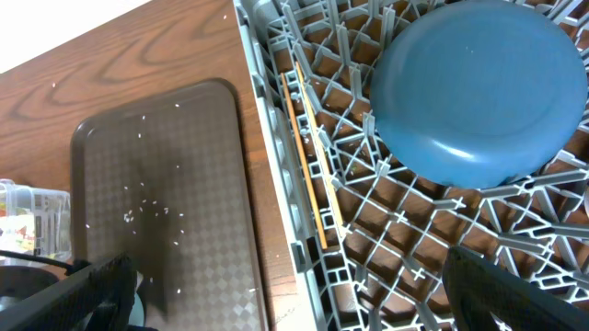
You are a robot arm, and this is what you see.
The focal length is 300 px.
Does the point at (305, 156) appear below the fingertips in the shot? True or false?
false
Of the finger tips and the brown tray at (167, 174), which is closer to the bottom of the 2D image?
the finger tips
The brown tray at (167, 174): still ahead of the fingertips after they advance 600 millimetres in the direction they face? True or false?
false
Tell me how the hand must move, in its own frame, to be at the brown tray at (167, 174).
left 192 millimetres; down 131 millimetres; forward 332 millimetres
